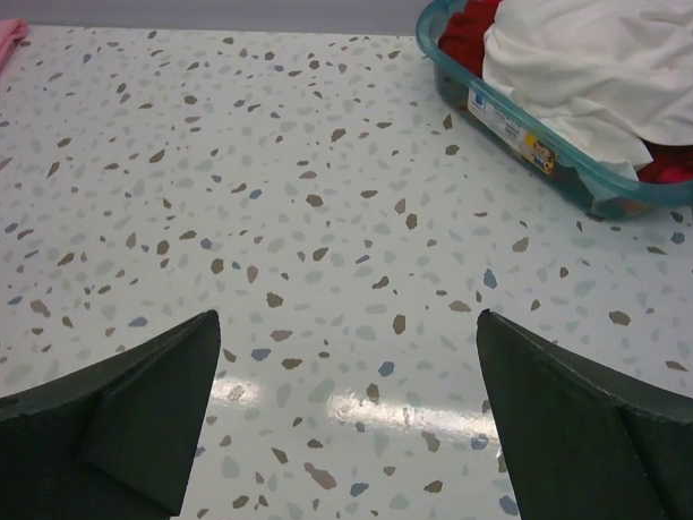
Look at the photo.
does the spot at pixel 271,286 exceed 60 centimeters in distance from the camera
Nope
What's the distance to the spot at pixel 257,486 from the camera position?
37.0 centimeters
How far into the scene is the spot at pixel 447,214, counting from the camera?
48.6 centimeters
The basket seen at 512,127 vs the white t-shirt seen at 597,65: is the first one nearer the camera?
Nope
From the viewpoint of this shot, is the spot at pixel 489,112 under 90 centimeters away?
Yep
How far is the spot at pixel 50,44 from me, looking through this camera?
70.0 centimeters
